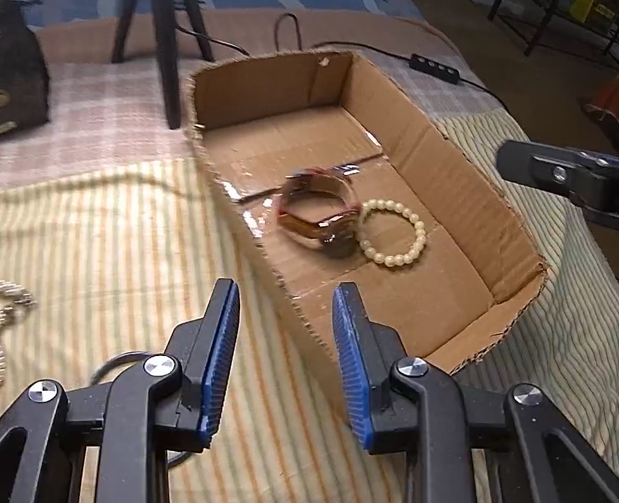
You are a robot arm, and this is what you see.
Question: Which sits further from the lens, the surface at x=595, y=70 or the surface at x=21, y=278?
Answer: The surface at x=595, y=70

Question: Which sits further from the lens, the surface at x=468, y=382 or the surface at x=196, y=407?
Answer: The surface at x=468, y=382

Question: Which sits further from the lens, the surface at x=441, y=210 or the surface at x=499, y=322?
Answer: The surface at x=441, y=210

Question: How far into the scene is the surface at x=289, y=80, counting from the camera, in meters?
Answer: 0.315 meters

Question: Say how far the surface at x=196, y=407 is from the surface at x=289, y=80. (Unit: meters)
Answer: 0.302 meters

